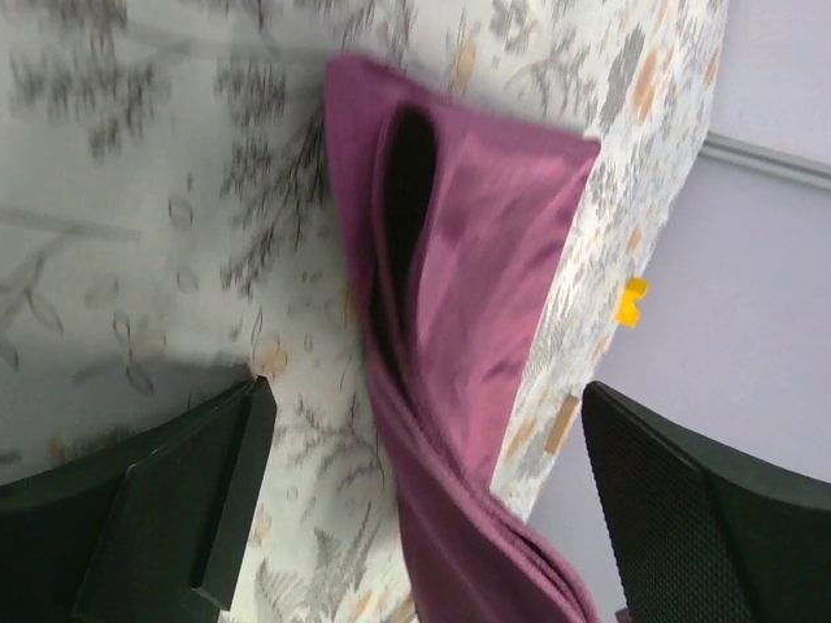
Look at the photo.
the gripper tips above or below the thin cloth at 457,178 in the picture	below
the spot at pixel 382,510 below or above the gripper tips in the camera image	below
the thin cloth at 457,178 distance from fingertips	7.1 cm
